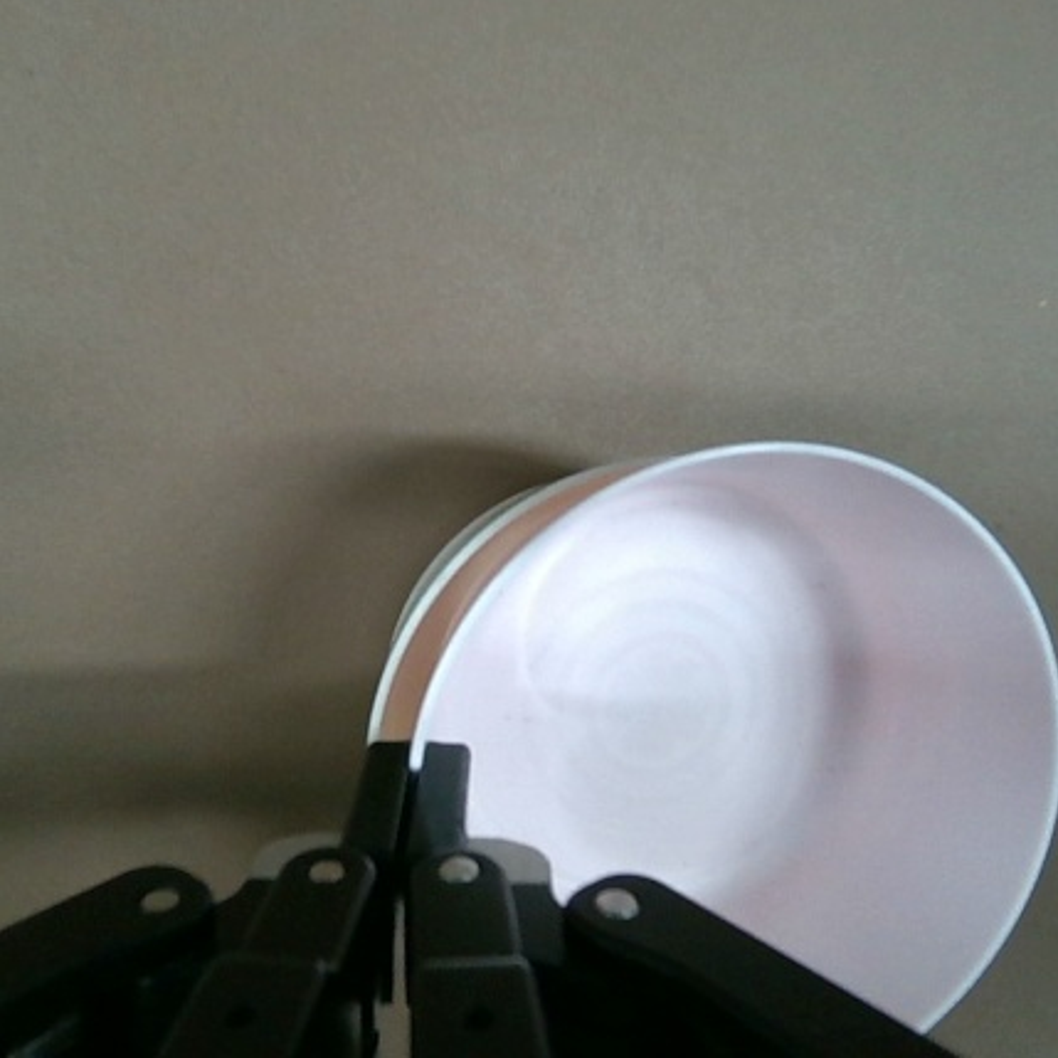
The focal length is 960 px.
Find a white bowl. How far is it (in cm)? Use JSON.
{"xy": [750, 676], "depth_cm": 20.8}
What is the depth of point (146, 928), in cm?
10.7
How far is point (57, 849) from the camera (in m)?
0.205
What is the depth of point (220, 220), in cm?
19.8
